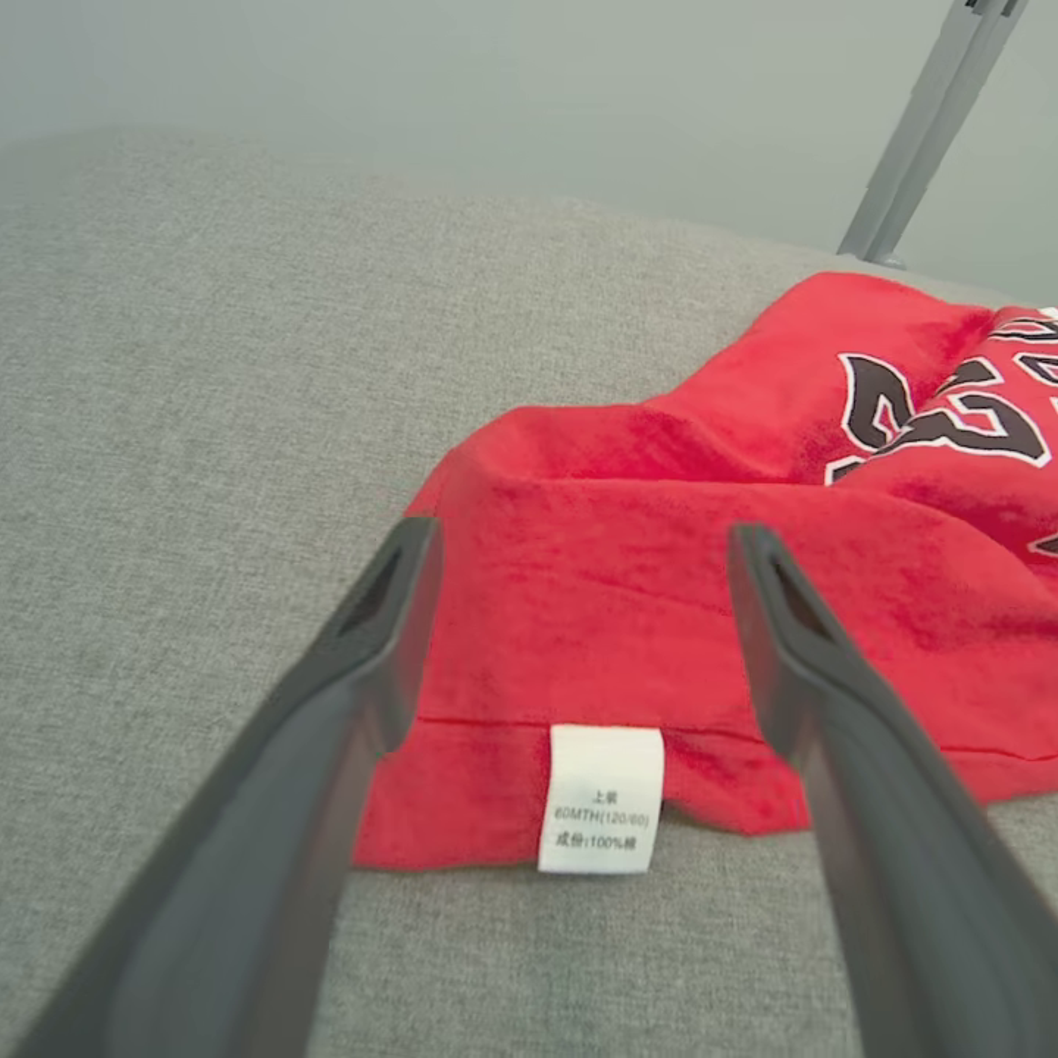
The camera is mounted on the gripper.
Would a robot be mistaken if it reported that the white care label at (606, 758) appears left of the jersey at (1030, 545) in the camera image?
No

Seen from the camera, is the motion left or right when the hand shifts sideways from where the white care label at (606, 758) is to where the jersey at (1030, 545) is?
Right

